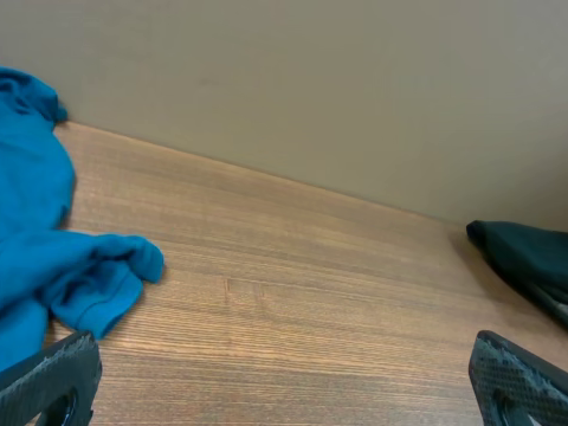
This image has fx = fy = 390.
Prompt: Which way is the blue cloth at (5, 271) from the gripper, left or right? Reply in plain English.
Response: For the blue cloth at (5, 271), it's left.

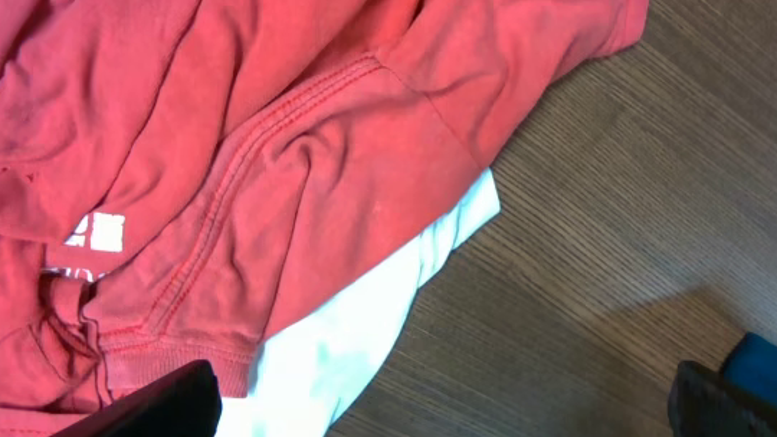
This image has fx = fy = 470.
Prompt: Which way is the red garment at (256, 109) from the gripper, left or right? Reply in plain English.
Response: For the red garment at (256, 109), it's left.

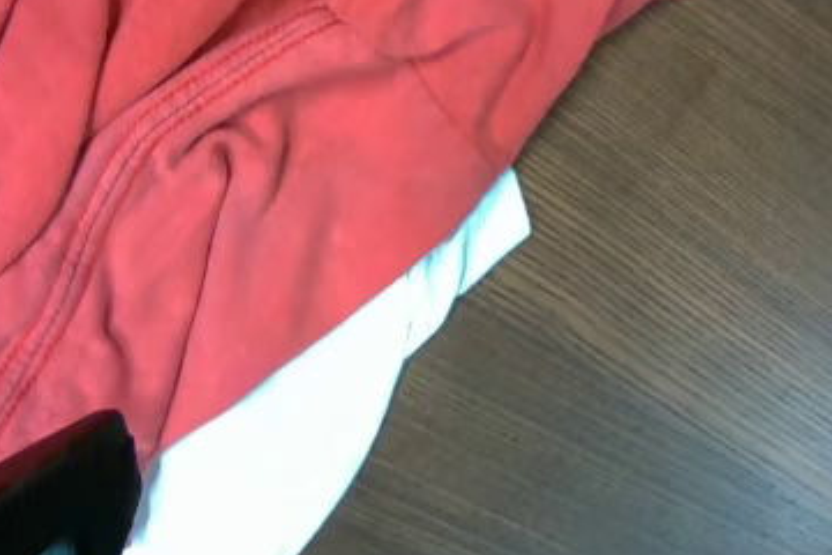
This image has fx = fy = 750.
Prompt: Which way is the red garment at (151, 105) from the gripper, left or right? Reply in plain English.
Response: For the red garment at (151, 105), it's left.

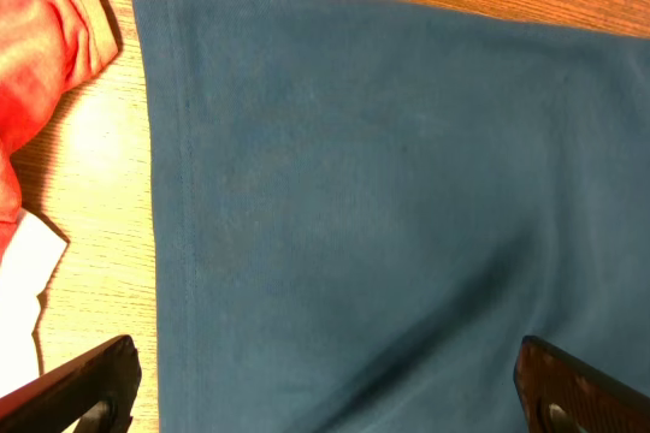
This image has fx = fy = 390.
Prompt: Which way is the blue cloth at (435, 167) from the gripper, left or right? Reply in plain English.
Response: For the blue cloth at (435, 167), it's right.

